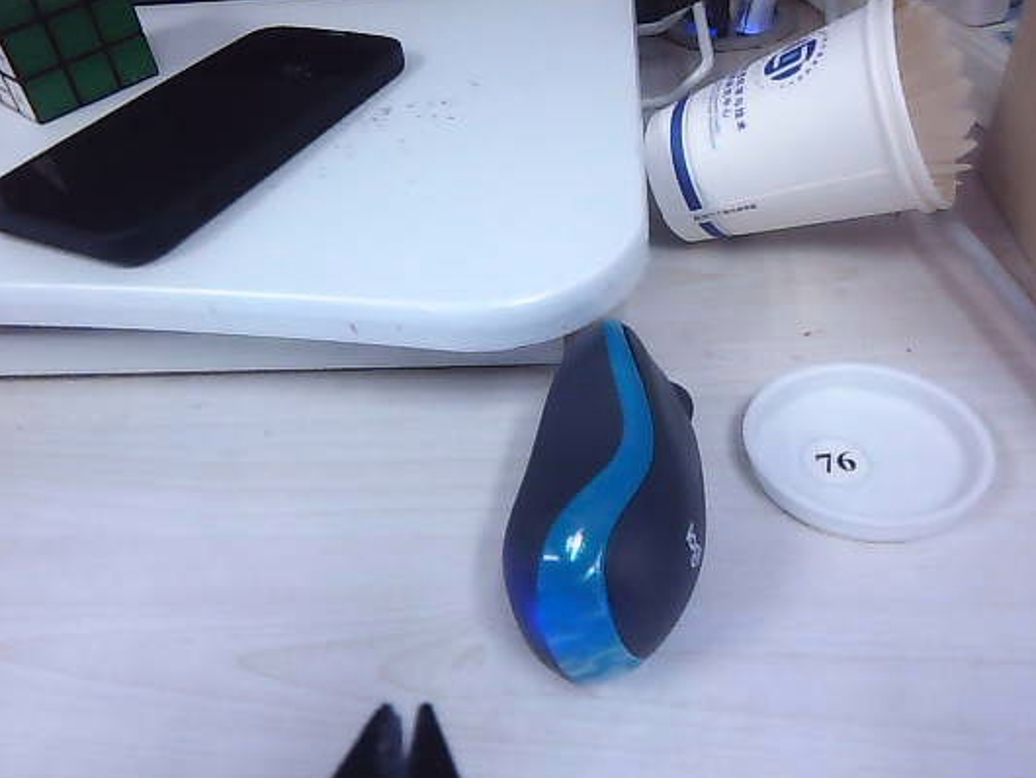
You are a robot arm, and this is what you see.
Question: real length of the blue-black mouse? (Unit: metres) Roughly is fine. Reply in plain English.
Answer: About 0.08 metres, I think.

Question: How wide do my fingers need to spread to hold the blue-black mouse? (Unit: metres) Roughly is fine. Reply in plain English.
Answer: Around 0.05 metres, I'd say.

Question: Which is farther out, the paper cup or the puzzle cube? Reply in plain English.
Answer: The puzzle cube is further away.

